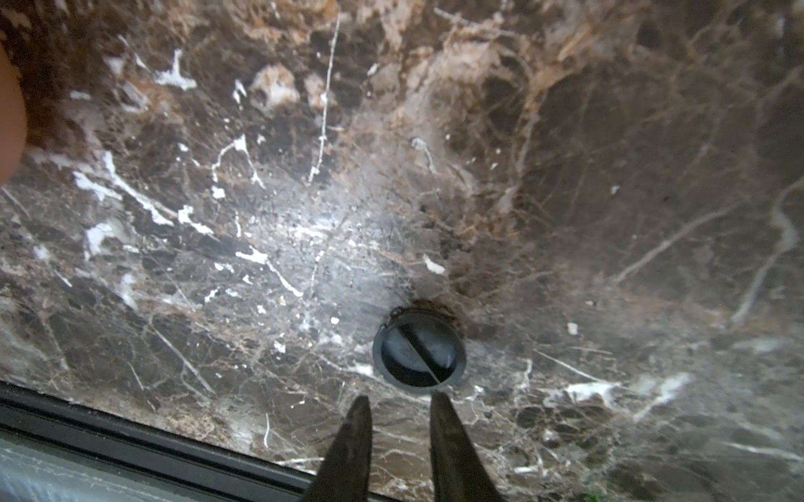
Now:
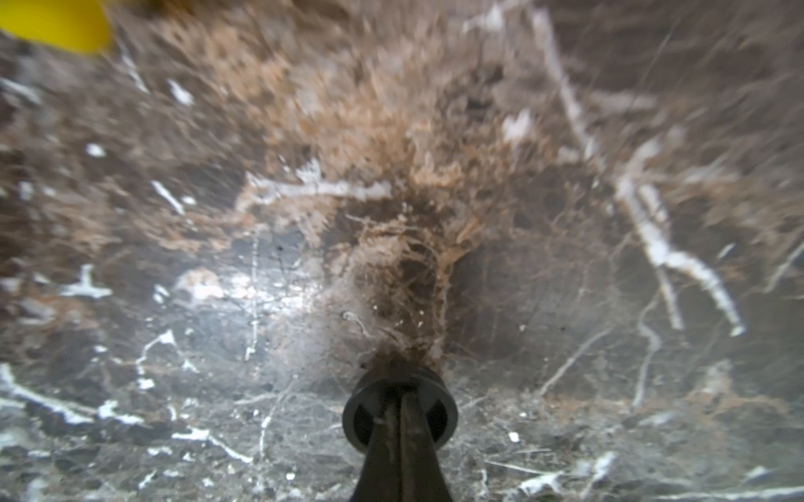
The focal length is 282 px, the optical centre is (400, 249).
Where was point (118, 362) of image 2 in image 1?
[197, 164]
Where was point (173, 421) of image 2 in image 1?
[238, 238]
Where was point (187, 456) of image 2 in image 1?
[247, 278]
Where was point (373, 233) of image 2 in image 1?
[461, 36]
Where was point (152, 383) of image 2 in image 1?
[224, 193]
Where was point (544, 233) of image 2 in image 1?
[674, 56]
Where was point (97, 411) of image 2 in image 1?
[176, 214]
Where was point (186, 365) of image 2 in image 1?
[254, 178]
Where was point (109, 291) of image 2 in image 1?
[195, 83]
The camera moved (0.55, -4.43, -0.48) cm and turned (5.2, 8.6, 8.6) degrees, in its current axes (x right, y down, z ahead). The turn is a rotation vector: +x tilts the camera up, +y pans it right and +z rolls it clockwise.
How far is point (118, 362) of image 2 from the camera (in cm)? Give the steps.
In image 1: (197, 164)
Lens distortion: small
Corrected for the turn = (197, 164) rotated by (-5.2, -8.6, -8.6) degrees = (119, 220)
Disparity in y = 220 − 362 = -142 px
Pixels from centre = 220 − 249 = -29 px
Depth = (focal length × move down − pixels from centre × move ahead) / disparity = (282 × (-4.43) − (-29) × (-0.48)) / (-142) = (-1249.26 − 13.92) / (-142) = -1263.18 / (-142) = 8.9 cm
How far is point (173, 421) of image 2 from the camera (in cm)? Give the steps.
In image 1: (238, 238)
Lens distortion: small, but non-square pixels can throw off triangulation
Depth by eye ≈ 10.7 cm
